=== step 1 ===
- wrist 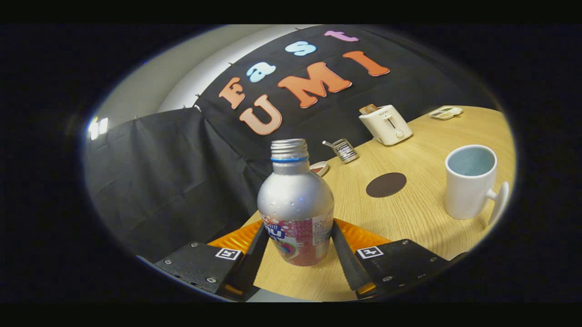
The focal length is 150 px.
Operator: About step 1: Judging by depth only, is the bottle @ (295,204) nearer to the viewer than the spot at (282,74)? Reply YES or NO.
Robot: YES
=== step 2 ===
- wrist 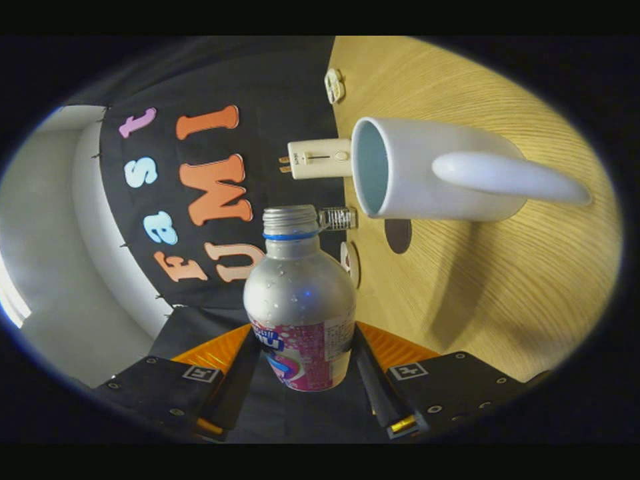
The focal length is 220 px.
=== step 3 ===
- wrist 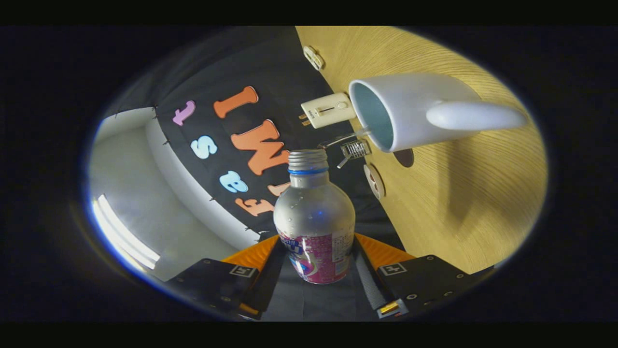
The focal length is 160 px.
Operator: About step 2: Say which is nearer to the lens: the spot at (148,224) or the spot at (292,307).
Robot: the spot at (292,307)
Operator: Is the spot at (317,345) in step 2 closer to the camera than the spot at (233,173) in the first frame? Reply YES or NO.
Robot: YES
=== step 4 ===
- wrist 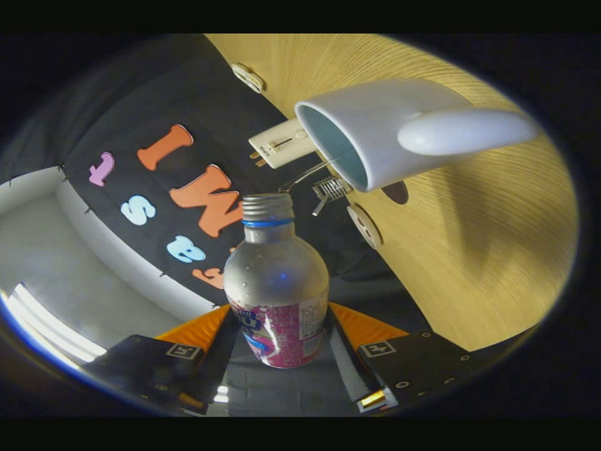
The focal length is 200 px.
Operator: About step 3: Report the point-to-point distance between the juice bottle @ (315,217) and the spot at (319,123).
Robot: 523 mm
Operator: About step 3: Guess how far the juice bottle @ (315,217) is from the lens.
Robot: 99 mm
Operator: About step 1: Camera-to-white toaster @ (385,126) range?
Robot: 472 mm
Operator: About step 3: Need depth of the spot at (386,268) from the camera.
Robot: 71 mm
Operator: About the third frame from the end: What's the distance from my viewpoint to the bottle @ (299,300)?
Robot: 98 mm
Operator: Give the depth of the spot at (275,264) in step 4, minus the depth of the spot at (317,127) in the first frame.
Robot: -882 mm
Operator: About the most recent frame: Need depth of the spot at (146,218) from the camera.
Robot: 933 mm
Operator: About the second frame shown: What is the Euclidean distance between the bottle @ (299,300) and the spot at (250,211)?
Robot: 991 mm
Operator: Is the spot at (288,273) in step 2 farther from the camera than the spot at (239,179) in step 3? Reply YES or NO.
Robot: NO
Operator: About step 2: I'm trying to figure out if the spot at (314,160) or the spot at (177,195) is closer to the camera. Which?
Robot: the spot at (314,160)
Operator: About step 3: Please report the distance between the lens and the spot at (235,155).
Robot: 1016 mm
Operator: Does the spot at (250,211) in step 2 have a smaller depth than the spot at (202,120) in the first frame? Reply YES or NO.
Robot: YES
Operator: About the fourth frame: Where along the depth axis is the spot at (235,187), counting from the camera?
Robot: 943 mm
